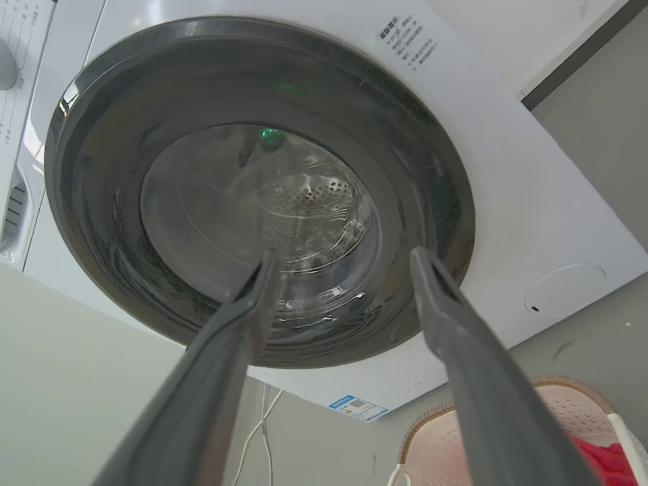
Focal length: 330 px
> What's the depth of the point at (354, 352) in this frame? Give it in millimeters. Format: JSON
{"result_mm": 519}
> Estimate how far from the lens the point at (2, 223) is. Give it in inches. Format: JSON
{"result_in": 18}
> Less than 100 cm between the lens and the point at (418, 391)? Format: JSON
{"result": true}
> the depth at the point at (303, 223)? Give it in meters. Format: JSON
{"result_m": 0.48}
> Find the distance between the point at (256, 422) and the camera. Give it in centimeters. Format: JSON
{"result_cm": 130}
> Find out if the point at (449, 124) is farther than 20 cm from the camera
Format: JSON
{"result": true}
